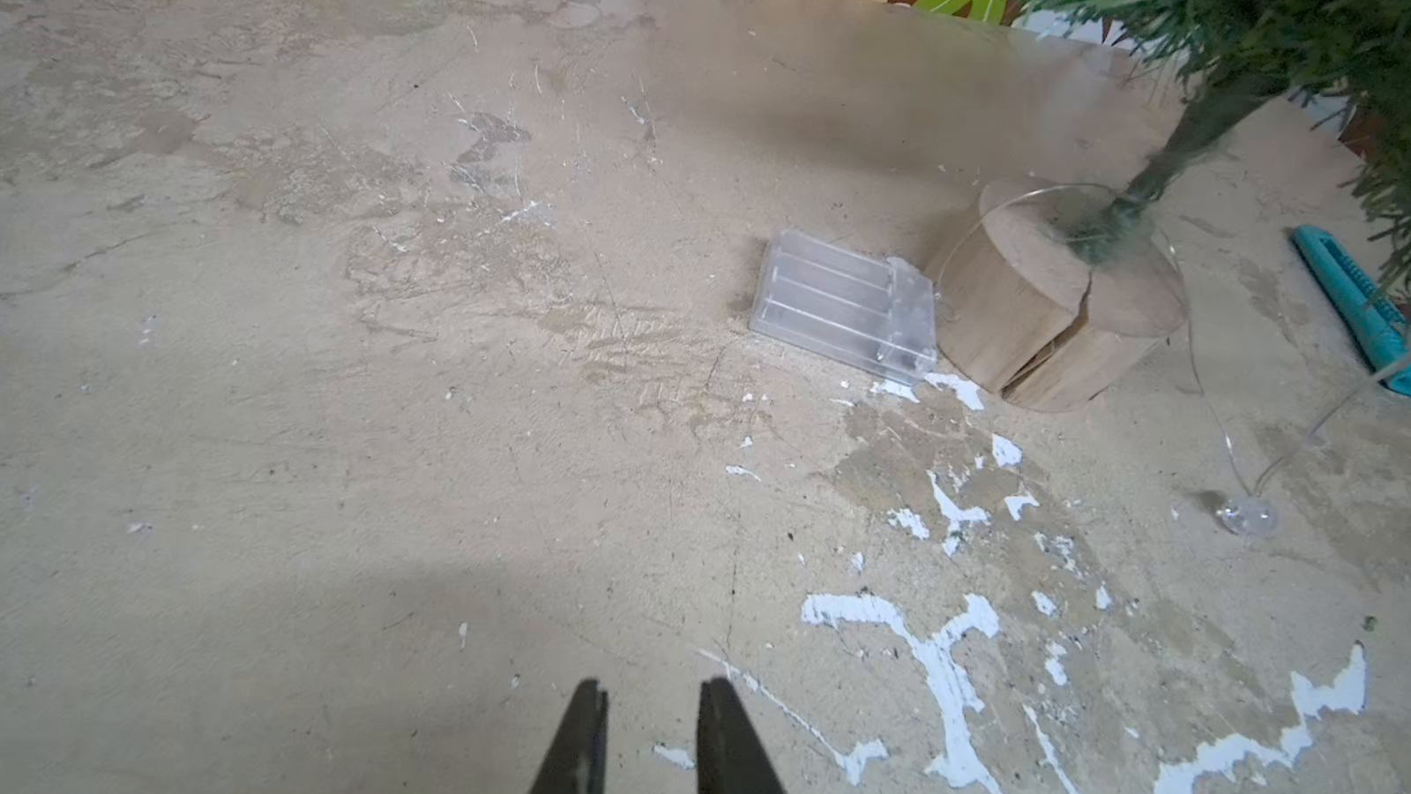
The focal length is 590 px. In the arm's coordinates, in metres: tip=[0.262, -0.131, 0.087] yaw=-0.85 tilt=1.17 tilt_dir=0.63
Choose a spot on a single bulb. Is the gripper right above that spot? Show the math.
Single bulb: at (1250, 513)
Spot straight below the gripper: (590, 786)
Gap right in the picture ≈ 0.279 m
Gap up in the picture ≈ 0.100 m
Picture right, in the arm's axes = (cos(yaw), sin(yaw)) = (cos(-0.85), sin(-0.85)) = (0.660, -0.751)
Picture up, in the arm's axes = (-sin(yaw), cos(yaw)) = (0.751, 0.660)
Move = gap right × picture right + gap up × picture up = 0.279 × (0.660, -0.751) + 0.100 × (0.751, 0.660) = (0.259, -0.144) m
Goal = tip + move = (0.262, -0.131) + (0.259, -0.144) = (0.521, -0.275) m
Distance to move = √(0.259² + (-0.144)²) = 0.296 m
Lined up (within 0.02 m)? 0.296 ≥ 0.02, so no
